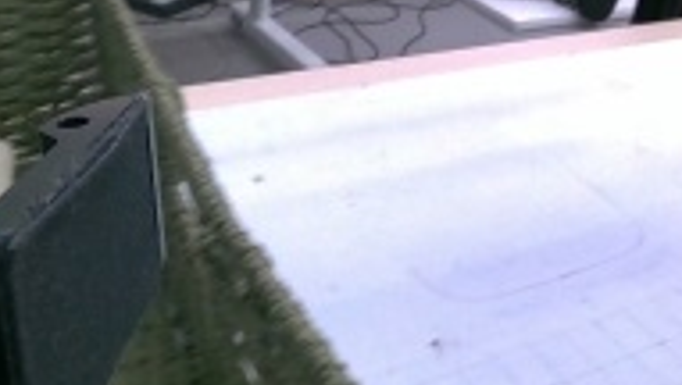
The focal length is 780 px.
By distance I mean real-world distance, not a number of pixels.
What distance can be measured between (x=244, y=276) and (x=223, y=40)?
2.118 meters

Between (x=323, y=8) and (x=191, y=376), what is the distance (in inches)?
89.93

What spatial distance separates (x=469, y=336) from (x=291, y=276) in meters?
0.091

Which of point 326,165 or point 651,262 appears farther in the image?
point 326,165

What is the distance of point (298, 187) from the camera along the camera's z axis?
457 millimetres

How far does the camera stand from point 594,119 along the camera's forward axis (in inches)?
21.89

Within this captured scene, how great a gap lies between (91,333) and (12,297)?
0.054 ft

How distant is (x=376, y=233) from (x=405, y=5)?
228.9cm

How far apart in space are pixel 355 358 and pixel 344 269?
0.198 ft

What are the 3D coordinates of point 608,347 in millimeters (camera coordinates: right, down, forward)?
(124, 71, 362)

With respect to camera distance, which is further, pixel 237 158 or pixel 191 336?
pixel 237 158

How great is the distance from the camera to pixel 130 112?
0.094 m

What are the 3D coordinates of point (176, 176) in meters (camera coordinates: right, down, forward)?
(-0.056, -0.006, 0.272)

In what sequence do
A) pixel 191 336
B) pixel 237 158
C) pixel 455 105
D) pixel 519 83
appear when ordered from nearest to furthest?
pixel 191 336
pixel 237 158
pixel 455 105
pixel 519 83

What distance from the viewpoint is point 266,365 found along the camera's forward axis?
21.8cm

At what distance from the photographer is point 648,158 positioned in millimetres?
511

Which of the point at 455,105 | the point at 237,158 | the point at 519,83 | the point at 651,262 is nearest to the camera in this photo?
the point at 651,262

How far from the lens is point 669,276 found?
1.344ft

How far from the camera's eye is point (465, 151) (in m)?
0.504

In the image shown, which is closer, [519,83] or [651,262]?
[651,262]

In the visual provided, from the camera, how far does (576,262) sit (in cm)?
41.4

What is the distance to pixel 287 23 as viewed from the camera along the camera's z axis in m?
2.384

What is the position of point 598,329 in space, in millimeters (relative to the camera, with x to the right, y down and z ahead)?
(122, 65, 372)
